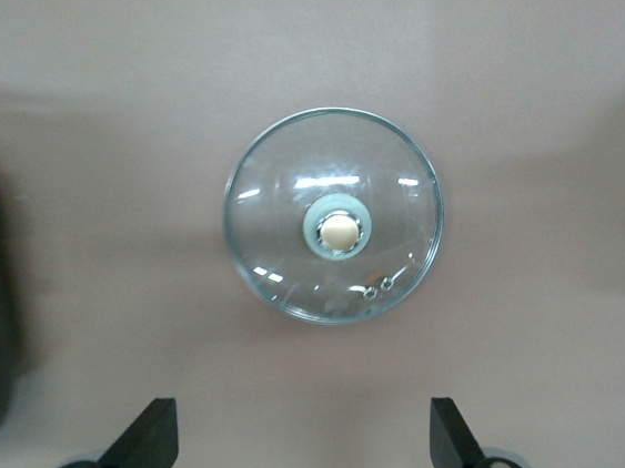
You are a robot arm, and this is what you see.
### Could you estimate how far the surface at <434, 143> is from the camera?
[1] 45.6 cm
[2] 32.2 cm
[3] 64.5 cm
1

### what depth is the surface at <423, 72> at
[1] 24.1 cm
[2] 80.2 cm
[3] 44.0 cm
3

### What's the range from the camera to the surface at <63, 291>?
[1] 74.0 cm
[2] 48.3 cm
2

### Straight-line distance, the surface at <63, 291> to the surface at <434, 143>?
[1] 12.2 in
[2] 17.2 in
2

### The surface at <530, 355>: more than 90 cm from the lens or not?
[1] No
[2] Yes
1

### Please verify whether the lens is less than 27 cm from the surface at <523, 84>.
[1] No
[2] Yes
1

